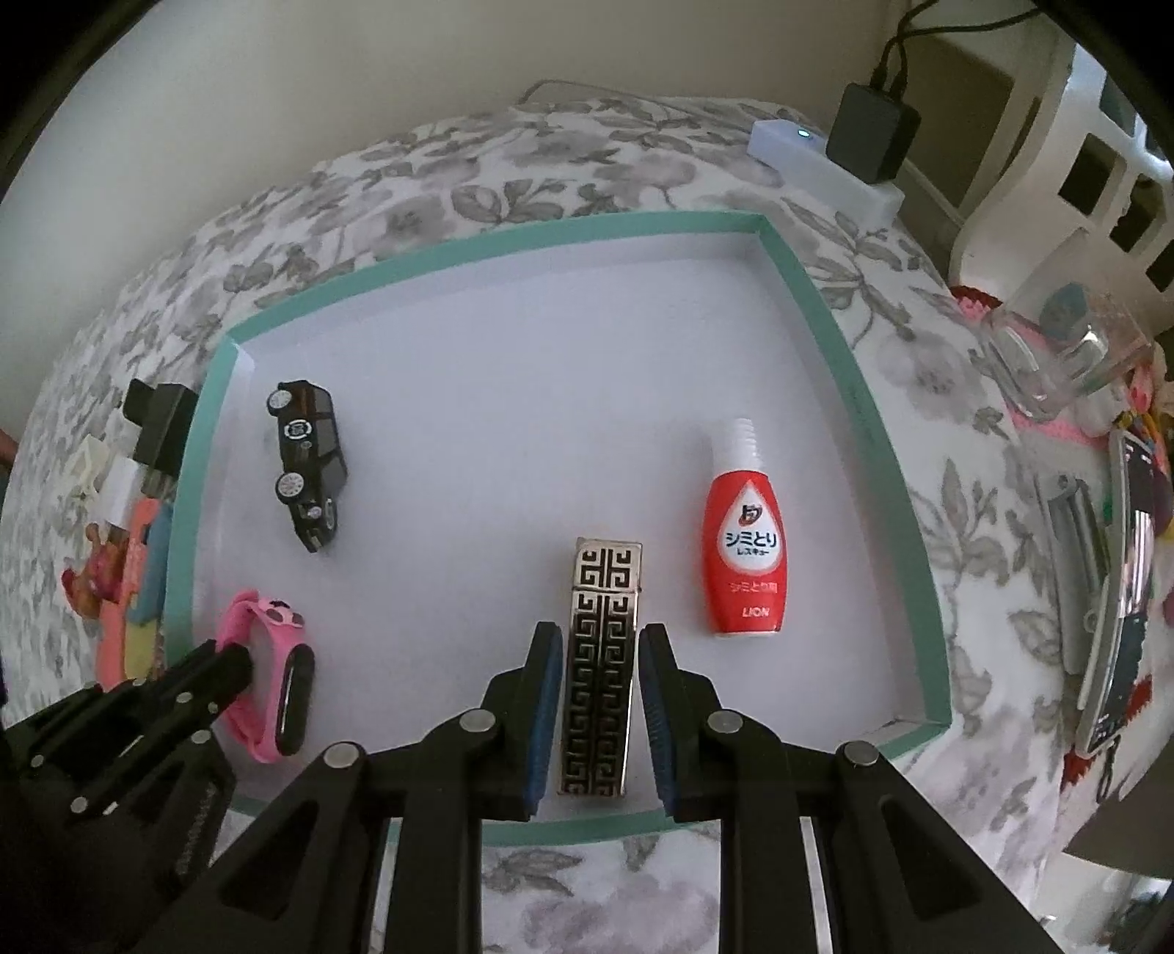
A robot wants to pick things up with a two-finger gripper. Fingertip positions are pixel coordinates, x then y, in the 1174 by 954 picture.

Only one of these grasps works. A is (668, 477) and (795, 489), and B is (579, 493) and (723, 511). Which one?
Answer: A

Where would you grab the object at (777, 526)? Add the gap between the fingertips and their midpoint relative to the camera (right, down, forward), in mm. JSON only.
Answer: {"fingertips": [[666, 532], [801, 530]], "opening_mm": 49, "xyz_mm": [48, 5, 149]}

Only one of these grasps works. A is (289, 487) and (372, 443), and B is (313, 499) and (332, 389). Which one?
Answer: A

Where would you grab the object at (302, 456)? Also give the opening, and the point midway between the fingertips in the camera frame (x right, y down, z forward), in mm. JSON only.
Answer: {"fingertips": [[271, 494], [393, 421]], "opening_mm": 66, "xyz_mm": [-109, -24, 162]}

